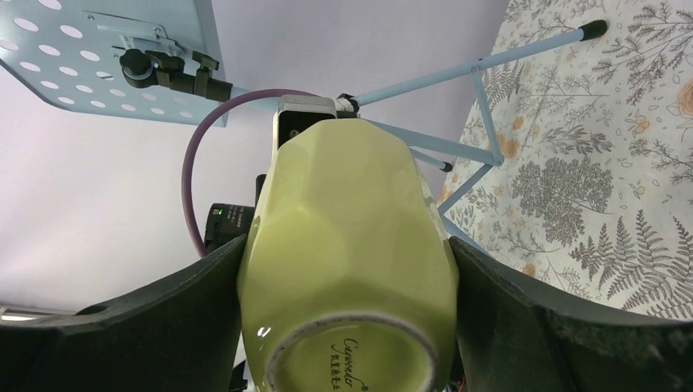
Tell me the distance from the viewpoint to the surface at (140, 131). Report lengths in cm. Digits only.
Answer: 63.1
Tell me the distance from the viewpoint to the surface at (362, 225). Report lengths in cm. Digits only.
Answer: 9.7
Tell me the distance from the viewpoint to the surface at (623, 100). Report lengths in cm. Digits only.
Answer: 36.9
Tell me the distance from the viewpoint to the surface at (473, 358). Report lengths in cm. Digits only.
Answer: 11.3
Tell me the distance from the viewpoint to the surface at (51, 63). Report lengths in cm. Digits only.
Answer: 44.8
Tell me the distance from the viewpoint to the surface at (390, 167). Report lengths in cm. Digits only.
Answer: 12.7
